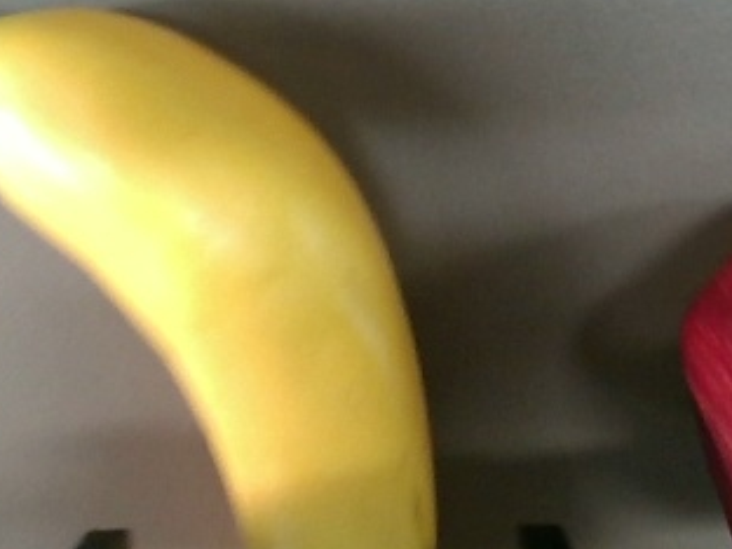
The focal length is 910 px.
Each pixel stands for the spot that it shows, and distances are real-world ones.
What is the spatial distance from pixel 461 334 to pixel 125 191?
6.7 centimetres

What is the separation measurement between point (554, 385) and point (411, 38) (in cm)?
6.8

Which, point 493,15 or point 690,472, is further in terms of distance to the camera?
point 690,472

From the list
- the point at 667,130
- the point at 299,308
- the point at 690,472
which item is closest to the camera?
the point at 299,308

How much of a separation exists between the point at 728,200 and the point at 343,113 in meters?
0.07

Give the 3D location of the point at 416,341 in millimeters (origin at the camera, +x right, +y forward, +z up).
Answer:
(9, 166, -12)

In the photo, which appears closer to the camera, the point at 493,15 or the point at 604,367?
the point at 493,15

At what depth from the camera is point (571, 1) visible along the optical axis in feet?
0.47

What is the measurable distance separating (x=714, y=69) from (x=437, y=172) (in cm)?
4.9

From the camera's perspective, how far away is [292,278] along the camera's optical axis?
131 mm

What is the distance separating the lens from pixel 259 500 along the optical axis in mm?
136

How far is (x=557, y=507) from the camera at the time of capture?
177 millimetres

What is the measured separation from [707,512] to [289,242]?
0.10m

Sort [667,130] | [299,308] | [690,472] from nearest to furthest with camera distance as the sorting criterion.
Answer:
[299,308], [667,130], [690,472]

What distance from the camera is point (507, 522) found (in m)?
0.18

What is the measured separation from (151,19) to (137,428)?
76mm

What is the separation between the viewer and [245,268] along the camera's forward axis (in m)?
0.13

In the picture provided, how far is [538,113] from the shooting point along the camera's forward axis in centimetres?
15.1

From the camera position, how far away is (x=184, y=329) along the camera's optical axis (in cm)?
13.2

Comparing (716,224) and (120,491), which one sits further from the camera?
(120,491)

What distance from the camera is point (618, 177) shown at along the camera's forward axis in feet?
0.51

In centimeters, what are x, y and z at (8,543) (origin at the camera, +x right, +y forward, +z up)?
(-7.0, 18.3, -5.3)

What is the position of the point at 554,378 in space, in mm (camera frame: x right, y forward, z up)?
(35, 167, -19)
